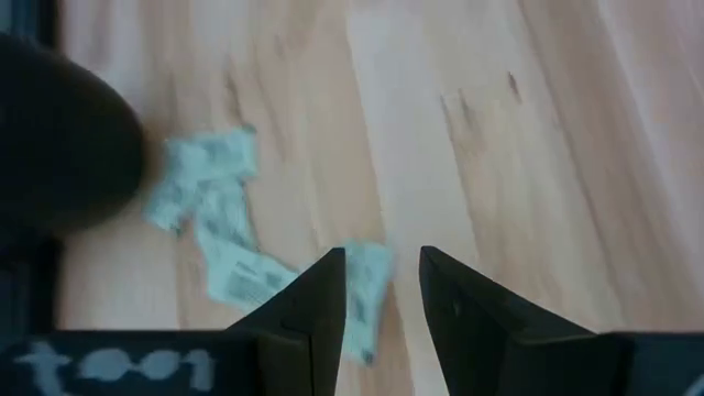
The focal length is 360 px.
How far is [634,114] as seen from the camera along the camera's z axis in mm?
171

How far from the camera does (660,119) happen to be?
0.168m

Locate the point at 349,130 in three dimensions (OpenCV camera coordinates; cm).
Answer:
(-0.3, -4.1, 20.4)

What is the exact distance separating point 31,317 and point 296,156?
192 millimetres

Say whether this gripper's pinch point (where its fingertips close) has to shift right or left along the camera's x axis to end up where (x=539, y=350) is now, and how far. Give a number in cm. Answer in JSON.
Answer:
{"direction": "right", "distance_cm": 1.6}

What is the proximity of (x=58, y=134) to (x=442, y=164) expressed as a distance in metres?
0.187

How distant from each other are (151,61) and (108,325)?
180 mm

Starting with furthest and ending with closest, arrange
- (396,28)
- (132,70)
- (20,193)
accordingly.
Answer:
(132,70) → (396,28) → (20,193)

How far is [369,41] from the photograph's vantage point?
0.694 ft

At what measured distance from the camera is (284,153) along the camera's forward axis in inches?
8.33

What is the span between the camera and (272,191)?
0.686 ft

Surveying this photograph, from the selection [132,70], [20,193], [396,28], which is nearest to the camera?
[20,193]

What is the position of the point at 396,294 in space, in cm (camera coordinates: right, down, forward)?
(2.2, 4.8, 18.2)

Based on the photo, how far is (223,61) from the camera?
9.23 inches

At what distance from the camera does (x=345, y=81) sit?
21.0cm

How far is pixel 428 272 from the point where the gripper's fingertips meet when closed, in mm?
17

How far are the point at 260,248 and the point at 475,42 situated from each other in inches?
6.59

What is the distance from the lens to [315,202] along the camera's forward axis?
0.661 feet

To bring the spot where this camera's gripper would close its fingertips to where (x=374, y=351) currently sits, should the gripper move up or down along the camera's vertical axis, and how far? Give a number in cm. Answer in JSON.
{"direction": "down", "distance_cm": 5.7}

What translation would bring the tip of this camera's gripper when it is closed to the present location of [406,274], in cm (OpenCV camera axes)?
(1.7, 1.8, 7.3)

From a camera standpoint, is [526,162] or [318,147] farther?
[318,147]

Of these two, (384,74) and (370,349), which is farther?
(384,74)

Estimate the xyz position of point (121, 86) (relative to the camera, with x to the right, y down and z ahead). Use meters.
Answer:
(-0.167, -0.082, 0.252)

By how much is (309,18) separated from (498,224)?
0.556 feet

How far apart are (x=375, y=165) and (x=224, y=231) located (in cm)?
9.6

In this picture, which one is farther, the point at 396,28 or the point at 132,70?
the point at 132,70

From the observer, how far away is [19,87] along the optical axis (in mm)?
153
